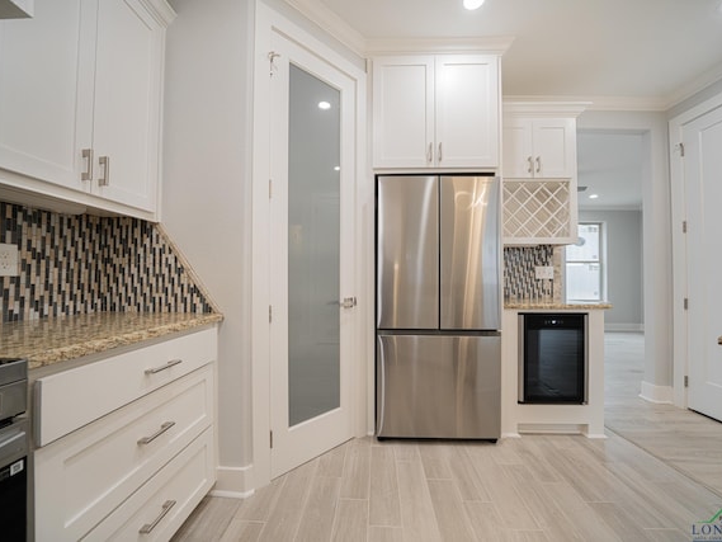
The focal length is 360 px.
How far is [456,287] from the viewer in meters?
2.37

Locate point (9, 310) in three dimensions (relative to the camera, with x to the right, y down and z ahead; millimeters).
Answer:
(-1389, 155, 1465)

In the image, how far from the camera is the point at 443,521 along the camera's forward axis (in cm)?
162

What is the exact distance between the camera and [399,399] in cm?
240

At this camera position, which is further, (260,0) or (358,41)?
(358,41)

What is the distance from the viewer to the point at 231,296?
1841mm

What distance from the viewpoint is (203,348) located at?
167 cm

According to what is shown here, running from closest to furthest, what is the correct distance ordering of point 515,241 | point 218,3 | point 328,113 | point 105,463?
point 105,463 < point 218,3 < point 328,113 < point 515,241

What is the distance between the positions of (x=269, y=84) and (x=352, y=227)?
96 cm

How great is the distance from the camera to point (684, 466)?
2092 millimetres

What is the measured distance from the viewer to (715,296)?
278 cm

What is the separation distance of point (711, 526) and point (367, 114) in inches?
113

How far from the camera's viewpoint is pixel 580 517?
5.35 ft

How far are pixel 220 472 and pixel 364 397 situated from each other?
1007 mm

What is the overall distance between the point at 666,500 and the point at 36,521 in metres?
2.53

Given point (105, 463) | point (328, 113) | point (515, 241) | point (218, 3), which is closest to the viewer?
point (105, 463)

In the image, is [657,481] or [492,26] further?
[492,26]

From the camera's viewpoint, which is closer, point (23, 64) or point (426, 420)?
point (23, 64)

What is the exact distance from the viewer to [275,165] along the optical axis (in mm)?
1994

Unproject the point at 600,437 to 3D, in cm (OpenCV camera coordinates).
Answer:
(169, 117, 249)

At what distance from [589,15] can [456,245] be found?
1665 mm

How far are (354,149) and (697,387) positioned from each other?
11.2 ft

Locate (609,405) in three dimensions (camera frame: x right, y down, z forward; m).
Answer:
(2.26, 1.22, 3.21)
